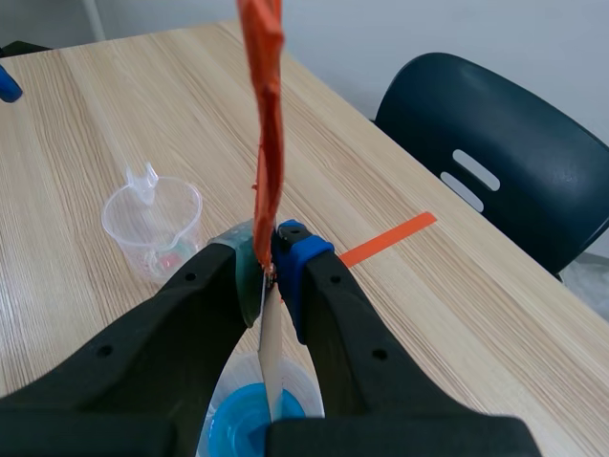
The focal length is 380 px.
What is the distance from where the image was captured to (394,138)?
29.50 inches

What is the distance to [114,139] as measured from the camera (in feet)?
1.807

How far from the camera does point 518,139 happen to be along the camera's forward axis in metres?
0.585

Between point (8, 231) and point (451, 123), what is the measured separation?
0.671 meters

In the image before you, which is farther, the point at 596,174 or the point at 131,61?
the point at 131,61

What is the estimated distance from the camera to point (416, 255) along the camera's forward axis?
0.461m

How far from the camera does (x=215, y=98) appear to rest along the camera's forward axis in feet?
2.072

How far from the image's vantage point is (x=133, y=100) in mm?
612

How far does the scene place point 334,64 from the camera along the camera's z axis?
99.6 centimetres

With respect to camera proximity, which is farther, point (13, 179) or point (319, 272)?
point (13, 179)

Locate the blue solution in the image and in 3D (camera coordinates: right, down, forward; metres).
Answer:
(253, 426), at (-0.043, 0.169, 0.318)

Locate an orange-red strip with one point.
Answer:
[266, 114]

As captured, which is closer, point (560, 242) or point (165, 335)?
point (165, 335)

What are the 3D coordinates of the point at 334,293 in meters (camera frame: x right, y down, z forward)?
(0.006, 0.014, 0.082)

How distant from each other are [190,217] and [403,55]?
0.795 metres

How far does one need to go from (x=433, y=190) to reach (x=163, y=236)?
1.210 feet

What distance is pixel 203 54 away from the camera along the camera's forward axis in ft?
2.370

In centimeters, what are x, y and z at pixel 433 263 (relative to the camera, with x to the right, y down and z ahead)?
(15.8, 4.3, 45.6)

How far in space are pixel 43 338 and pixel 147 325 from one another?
1.249 ft
